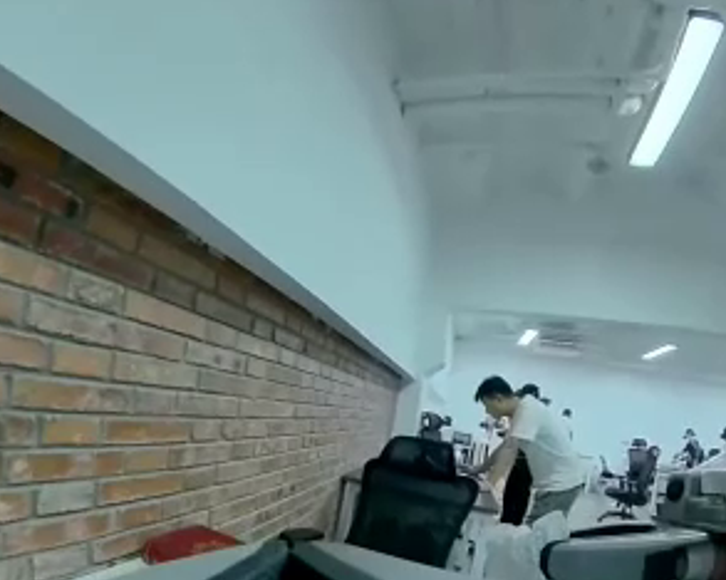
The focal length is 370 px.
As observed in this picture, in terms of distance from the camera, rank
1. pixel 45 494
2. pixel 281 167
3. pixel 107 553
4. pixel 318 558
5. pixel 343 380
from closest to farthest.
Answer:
pixel 318 558
pixel 45 494
pixel 107 553
pixel 281 167
pixel 343 380

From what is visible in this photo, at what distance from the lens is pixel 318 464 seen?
4.866ft

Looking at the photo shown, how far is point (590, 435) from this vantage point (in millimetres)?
4841

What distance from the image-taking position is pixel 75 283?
47.8cm

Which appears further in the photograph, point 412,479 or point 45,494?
point 412,479

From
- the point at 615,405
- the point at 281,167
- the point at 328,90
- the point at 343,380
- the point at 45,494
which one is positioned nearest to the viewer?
the point at 45,494

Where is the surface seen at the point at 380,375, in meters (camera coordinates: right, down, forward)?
(0.127, 0.572, 2.514)

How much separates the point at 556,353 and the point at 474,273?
2.84 m

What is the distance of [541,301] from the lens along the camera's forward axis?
3115mm

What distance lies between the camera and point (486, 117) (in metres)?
2.54

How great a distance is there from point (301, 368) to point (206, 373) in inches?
20.78

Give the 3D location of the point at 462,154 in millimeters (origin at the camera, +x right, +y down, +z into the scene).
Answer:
(775, -1046, 2952)

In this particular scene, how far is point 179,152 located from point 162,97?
0.09m

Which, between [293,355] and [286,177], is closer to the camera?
[286,177]

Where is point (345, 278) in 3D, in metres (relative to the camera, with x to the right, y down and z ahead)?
(-0.058, -0.039, 1.293)

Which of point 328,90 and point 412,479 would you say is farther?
point 412,479

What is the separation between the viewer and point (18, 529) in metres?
0.33

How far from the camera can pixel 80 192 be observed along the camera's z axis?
19.18 inches

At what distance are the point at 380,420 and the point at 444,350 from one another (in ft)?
3.48

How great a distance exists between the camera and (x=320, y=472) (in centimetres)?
152.1

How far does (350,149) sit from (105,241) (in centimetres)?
95.3

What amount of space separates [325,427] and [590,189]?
9.696ft

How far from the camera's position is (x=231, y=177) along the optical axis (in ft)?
2.17
